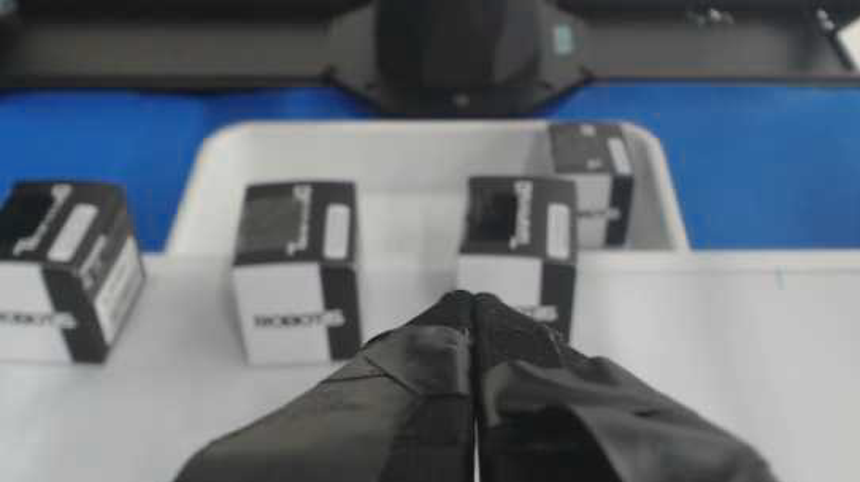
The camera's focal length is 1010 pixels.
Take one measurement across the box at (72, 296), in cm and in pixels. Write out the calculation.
Real span ~ 7.6 cm
Edges: (72, 183), (72, 360)
Span in the image = 360 - 183 = 177 px
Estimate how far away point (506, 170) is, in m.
0.648
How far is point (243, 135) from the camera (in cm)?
63.7
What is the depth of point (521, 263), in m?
0.398
